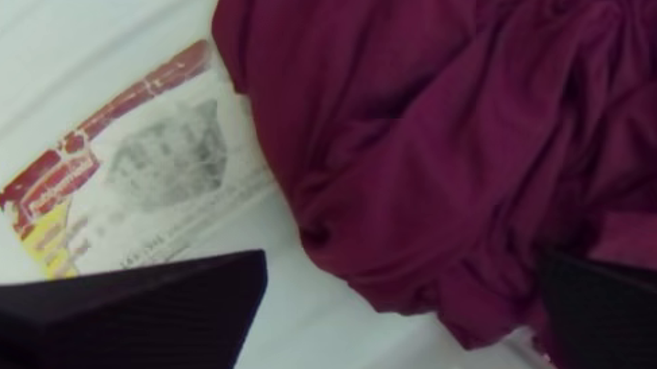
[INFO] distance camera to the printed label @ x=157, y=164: 179 millimeters
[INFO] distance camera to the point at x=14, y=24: 160 millimeters
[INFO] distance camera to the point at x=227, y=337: 91 millimeters
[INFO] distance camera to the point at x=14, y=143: 166 millimeters
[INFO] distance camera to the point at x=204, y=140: 182 millimeters
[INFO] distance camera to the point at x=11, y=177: 166 millimeters
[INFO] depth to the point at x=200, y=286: 82 millimeters
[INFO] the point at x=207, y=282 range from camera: 83 millimeters
